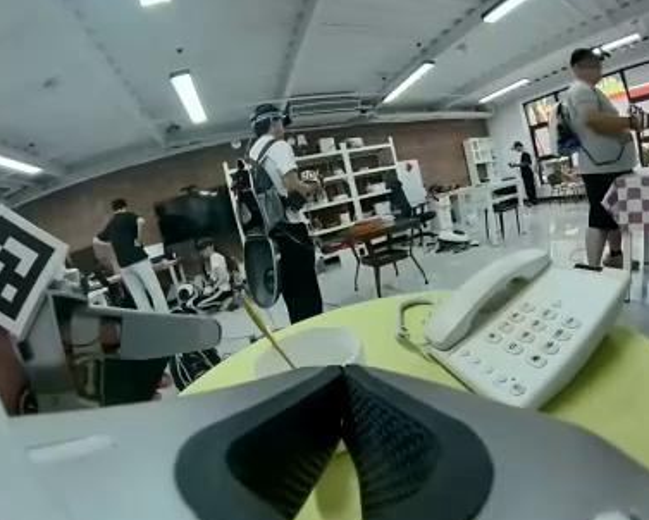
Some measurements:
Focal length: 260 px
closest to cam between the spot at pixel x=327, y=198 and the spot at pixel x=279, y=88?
The spot at pixel x=279, y=88

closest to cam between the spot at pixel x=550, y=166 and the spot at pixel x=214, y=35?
The spot at pixel x=214, y=35

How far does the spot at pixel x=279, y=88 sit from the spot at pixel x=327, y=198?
~1.87 m

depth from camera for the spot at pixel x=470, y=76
~3.40 m

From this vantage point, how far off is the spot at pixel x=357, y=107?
~3.92 m

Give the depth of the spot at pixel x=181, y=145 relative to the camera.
~3.78 m

